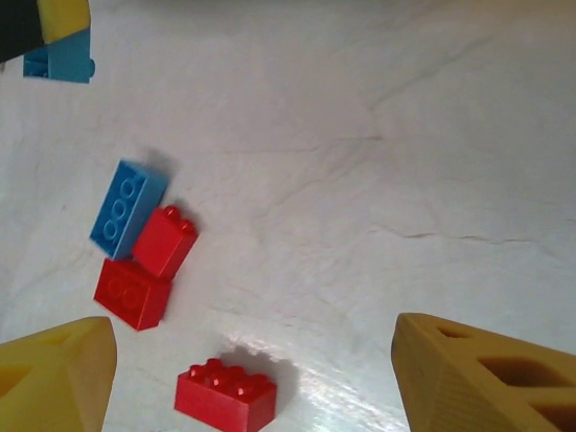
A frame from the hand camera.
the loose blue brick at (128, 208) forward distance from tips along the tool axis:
18 cm
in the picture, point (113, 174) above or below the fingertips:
above
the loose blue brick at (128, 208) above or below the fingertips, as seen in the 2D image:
above
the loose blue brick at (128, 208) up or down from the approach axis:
down
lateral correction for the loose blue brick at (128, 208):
left
